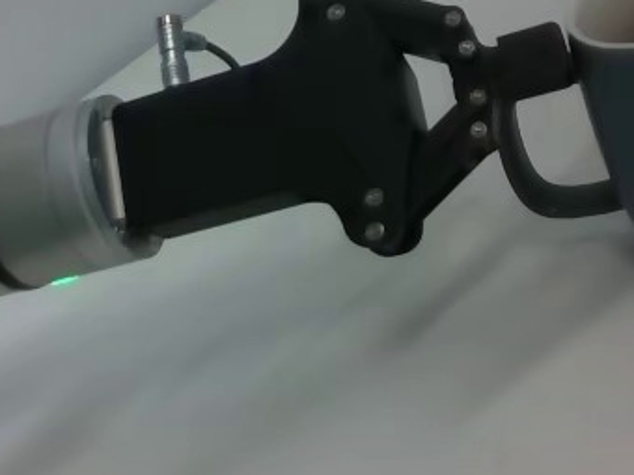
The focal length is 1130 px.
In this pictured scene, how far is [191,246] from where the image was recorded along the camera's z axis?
54.9cm

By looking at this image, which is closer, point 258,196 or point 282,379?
point 258,196

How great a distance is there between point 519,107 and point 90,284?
23.0cm

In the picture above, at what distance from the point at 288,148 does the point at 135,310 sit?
0.219 m

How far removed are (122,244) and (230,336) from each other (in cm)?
12.7

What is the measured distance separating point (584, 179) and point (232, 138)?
0.161 meters

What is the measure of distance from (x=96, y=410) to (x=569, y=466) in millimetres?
216

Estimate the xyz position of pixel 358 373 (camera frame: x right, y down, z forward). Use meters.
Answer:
(0.014, 0.048, 0.402)

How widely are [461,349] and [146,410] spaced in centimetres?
13.5

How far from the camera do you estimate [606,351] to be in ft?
1.157

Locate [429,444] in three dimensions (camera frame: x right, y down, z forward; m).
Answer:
(0.034, 0.063, 0.356)

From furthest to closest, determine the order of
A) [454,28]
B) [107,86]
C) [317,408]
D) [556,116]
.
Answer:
1. [107,86]
2. [556,116]
3. [317,408]
4. [454,28]

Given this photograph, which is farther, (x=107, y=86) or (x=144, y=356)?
(x=107, y=86)

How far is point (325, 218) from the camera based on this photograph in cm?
50.6

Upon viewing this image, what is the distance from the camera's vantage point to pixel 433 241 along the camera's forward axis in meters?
0.448

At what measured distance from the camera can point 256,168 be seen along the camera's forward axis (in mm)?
331

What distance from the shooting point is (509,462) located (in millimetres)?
334

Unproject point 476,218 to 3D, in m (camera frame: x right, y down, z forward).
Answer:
(0.062, -0.008, 0.447)

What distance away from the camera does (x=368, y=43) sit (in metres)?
0.322

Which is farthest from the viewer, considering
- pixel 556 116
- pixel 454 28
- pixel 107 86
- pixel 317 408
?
pixel 107 86

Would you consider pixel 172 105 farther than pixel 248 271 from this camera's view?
No

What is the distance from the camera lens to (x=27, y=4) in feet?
2.714

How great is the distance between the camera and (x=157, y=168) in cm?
33.9
